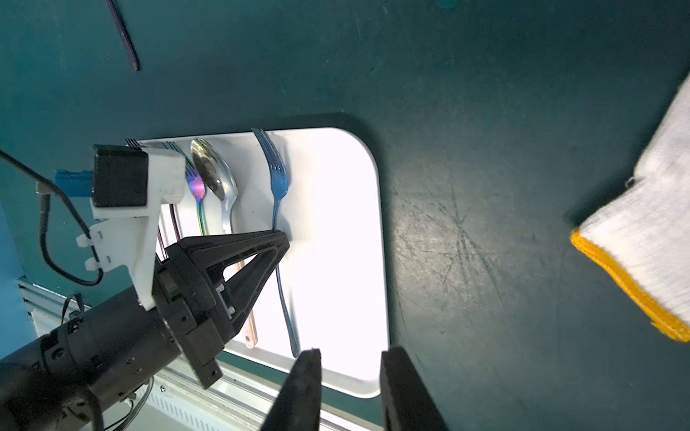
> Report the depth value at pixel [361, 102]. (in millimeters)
218 mm.
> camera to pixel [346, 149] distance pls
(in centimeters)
22.7 cm.
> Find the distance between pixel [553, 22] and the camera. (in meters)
0.162 m.
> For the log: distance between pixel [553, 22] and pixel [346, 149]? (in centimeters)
13.8 cm.
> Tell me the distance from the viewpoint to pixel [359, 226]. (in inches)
9.6 in.
